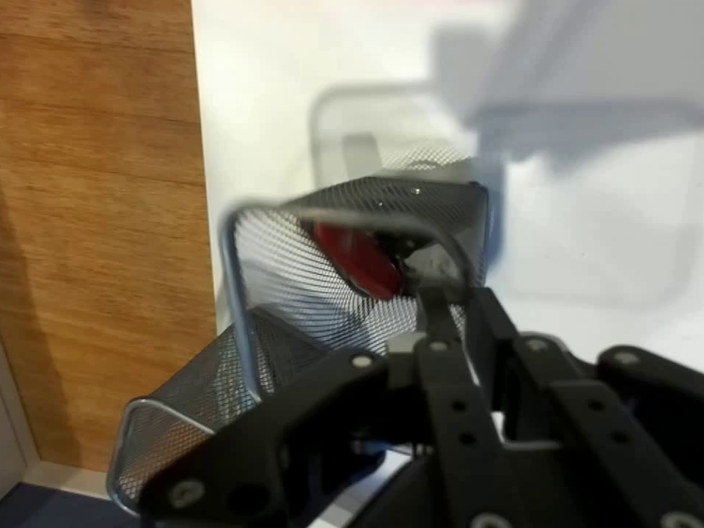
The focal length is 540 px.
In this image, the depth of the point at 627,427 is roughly 3.6 in.
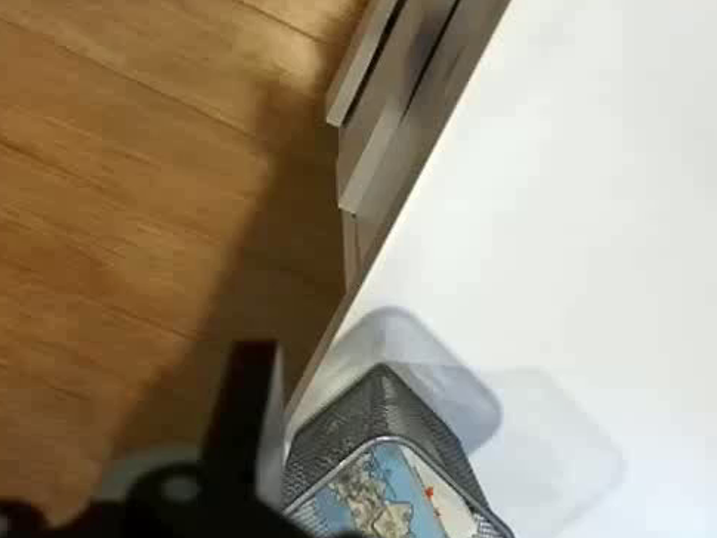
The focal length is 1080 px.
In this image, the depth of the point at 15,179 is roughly 55.9 in.
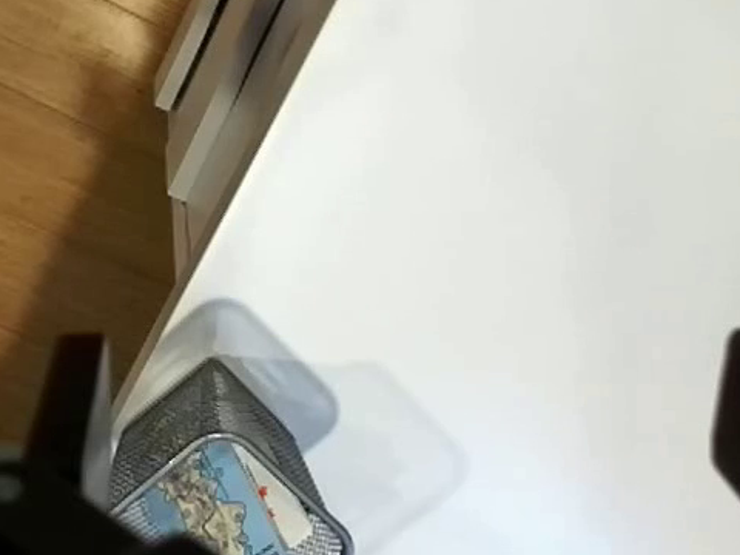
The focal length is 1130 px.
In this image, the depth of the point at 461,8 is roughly 21.9 in.
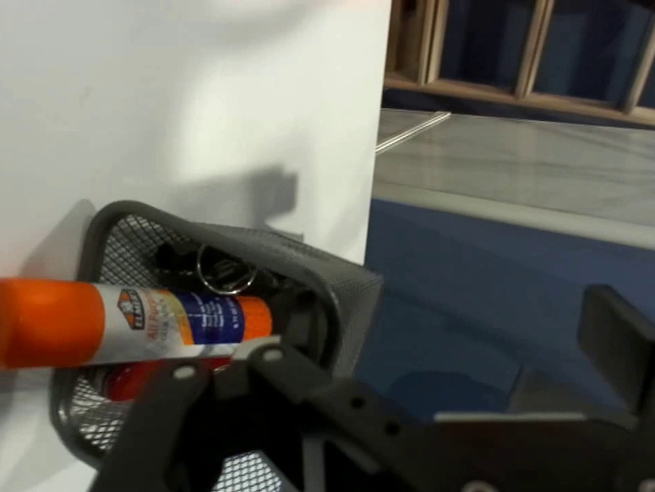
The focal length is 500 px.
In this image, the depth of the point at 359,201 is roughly 13.4 in.
